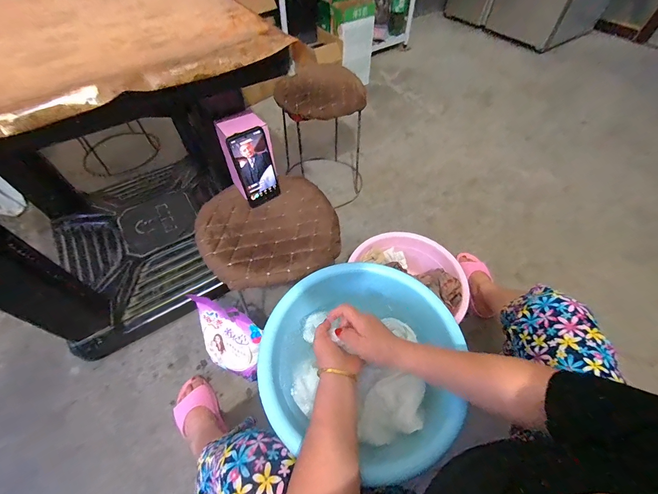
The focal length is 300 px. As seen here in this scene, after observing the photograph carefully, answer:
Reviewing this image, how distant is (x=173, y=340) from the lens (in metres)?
0.94

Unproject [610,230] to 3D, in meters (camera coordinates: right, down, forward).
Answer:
(1.158, -0.068, 1.223)

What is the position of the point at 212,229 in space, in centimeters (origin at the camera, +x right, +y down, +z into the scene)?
(-24.2, -3.6, 61.8)

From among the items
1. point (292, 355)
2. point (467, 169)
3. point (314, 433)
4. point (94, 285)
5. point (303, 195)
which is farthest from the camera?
point (467, 169)

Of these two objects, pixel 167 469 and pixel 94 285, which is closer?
pixel 167 469

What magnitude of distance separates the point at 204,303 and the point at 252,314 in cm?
24.7

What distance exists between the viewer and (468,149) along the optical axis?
1.66 metres

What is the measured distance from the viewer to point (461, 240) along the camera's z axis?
125.4cm

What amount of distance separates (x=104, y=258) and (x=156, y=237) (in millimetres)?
172

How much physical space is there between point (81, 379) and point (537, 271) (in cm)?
159.6

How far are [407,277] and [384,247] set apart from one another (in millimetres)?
418

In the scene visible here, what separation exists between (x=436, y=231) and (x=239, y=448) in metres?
1.10

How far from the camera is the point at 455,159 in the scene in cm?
161.9

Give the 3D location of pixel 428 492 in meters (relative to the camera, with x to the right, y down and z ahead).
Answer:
(0.143, 0.352, 0.426)

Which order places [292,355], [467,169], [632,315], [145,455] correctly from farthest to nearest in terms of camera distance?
[467,169] > [632,315] > [145,455] > [292,355]

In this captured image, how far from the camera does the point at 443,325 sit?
528 millimetres

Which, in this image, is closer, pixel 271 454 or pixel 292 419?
pixel 271 454

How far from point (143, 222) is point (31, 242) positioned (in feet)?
1.82

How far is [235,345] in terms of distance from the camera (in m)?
0.78

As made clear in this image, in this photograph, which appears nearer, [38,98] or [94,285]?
[38,98]

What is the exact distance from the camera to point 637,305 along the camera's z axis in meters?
1.08

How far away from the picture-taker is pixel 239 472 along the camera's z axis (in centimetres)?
39.6

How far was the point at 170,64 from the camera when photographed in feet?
1.46
